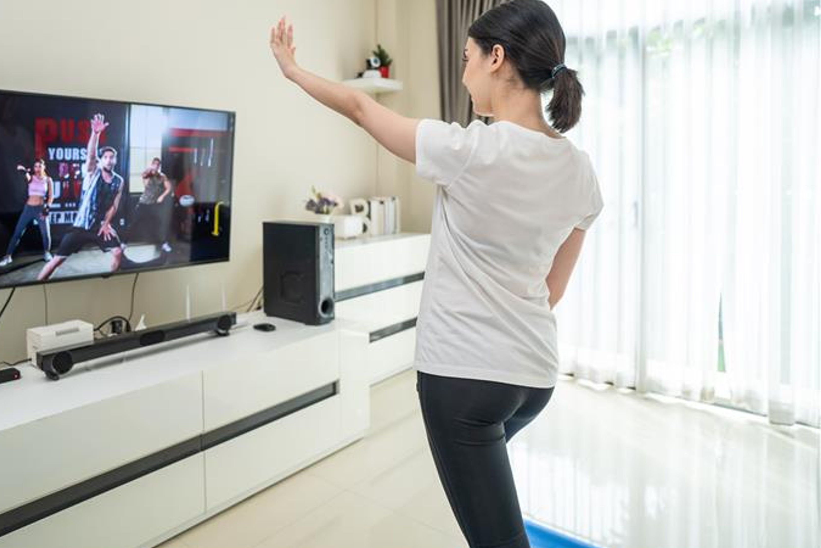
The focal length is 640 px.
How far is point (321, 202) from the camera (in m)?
3.674
